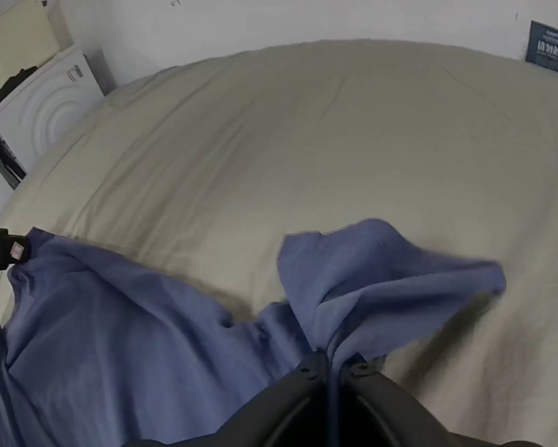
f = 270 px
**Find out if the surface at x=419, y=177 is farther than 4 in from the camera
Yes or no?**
Yes

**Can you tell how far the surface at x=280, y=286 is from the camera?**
7.3 in

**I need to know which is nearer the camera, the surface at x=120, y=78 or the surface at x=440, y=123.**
The surface at x=440, y=123

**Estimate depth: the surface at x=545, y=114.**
9.1 in

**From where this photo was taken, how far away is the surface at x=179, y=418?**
5.4 in

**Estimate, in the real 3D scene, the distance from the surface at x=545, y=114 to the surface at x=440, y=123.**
7.8 in

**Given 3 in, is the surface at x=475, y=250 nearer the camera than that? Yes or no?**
No

